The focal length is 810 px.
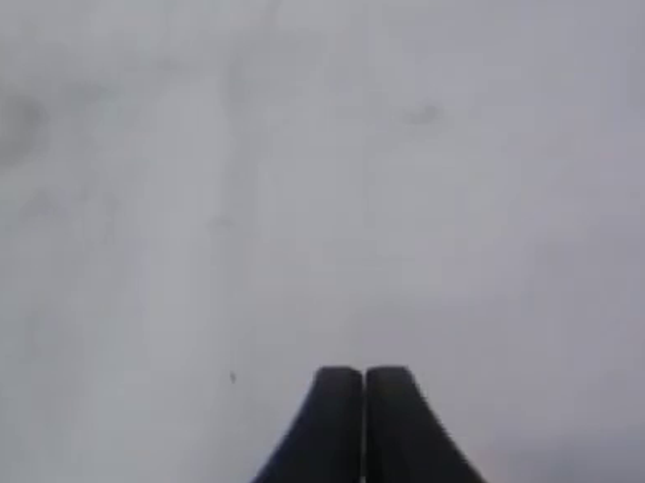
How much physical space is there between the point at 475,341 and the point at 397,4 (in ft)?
0.38

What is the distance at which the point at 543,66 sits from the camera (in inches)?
8.96

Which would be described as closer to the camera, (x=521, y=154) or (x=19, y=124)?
(x=521, y=154)

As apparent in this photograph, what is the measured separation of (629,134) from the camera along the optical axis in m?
0.21

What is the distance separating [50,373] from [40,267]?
0.03 meters

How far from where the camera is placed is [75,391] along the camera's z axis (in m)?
0.21

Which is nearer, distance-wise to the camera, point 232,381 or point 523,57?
point 232,381

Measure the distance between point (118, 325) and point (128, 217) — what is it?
3.3 centimetres

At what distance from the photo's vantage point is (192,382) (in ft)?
0.68

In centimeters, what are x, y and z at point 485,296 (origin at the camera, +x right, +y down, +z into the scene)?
(4.0, 1.4, 19.9)

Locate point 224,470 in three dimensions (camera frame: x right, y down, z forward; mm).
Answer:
(-23, 53, 194)

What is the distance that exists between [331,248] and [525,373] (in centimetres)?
6.0

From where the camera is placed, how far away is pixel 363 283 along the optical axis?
0.684ft

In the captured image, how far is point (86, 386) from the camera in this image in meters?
0.21

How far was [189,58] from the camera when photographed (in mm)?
260

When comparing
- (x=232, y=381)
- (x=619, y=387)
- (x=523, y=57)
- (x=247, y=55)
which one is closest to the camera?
(x=619, y=387)

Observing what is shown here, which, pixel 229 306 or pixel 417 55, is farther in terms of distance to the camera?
pixel 417 55

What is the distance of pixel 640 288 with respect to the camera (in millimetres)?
191

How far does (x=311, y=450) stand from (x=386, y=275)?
11.8 centimetres

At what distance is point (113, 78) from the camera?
26.4 cm

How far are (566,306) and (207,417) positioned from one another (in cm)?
9.1

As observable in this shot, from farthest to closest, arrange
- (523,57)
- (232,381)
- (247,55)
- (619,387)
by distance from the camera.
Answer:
(247,55)
(523,57)
(232,381)
(619,387)

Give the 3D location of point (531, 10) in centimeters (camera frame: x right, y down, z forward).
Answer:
(6.3, -6.9, 23.8)
